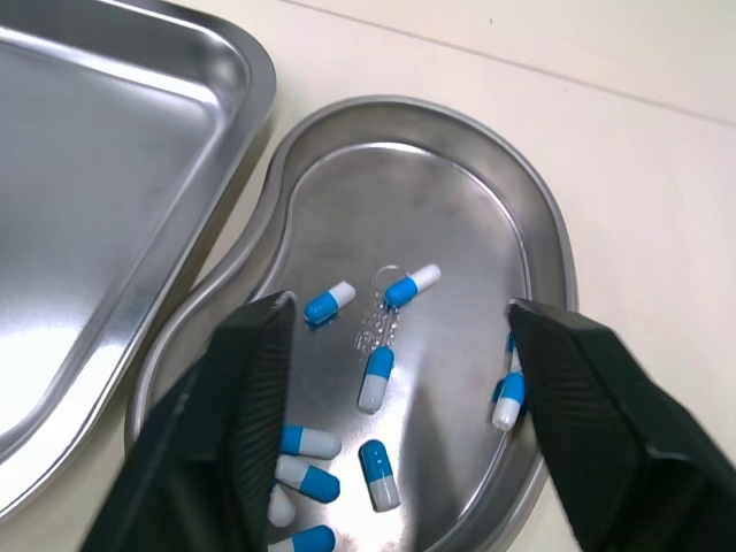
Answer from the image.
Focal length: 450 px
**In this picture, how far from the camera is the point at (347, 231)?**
Estimated at 173 millimeters.

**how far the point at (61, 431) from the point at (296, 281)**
Around 80 millimeters, point to point.

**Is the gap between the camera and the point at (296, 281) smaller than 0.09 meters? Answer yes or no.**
no

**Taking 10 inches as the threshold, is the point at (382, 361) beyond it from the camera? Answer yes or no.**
no

